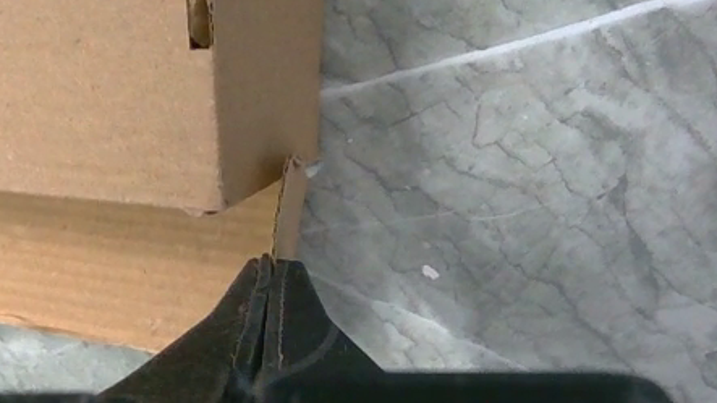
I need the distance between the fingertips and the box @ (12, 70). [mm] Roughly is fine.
68
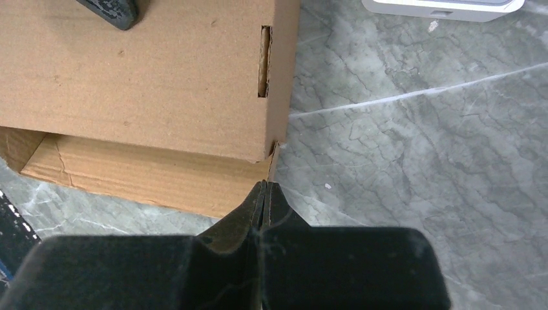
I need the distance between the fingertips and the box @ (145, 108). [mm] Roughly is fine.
74
